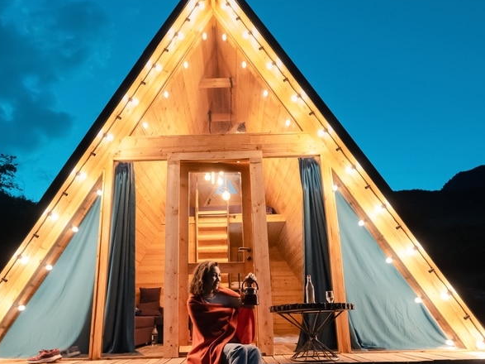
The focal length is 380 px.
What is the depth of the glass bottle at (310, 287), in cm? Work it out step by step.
Edges: (309, 274), (310, 303)
Real size ≈ 32.9 cm
Size in pixels = √((310 − 309)² + (303 − 274)²) = 29 px
Distance = focal length × real size ÷ size in pixels = 380 × 32.9 ÷ 29 = 431.1 cm
